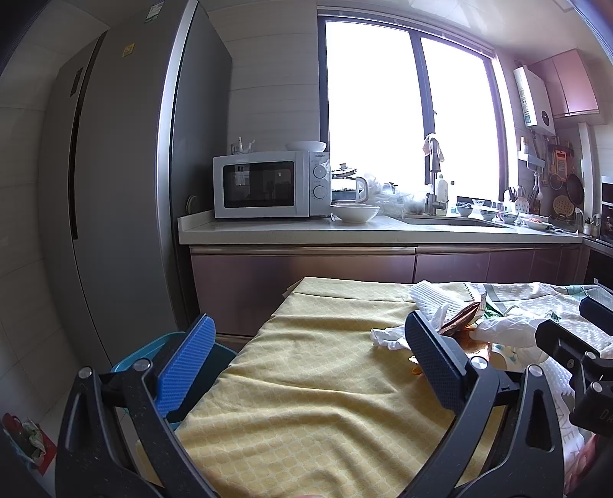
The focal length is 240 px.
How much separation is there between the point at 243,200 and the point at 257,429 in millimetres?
798

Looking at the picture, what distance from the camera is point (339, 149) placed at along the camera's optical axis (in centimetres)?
126.6

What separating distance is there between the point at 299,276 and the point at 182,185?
0.494m

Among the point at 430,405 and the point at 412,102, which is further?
the point at 412,102

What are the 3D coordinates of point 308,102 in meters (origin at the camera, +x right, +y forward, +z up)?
(-0.001, 1.087, 0.775)

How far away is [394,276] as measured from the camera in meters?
0.700

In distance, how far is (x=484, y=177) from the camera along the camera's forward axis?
130.9 centimetres

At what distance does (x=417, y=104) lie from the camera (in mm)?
1185

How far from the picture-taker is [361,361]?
25.4 cm

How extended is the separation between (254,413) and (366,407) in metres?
0.105

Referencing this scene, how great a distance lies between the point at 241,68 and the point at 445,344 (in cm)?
147.2

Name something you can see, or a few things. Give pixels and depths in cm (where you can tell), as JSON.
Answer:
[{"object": "tall grey fridge", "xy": [115, 192], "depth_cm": 54.2}, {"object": "blue bin", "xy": [138, 356]}]

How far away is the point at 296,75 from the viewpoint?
41.07 inches

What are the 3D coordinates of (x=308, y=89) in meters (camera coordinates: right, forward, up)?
(-0.001, 1.068, 0.859)

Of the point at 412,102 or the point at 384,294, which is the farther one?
the point at 412,102

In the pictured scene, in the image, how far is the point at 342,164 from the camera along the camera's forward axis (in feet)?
3.723

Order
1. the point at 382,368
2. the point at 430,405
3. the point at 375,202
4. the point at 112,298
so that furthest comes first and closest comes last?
the point at 375,202
the point at 112,298
the point at 382,368
the point at 430,405

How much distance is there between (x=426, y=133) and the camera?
4.009ft
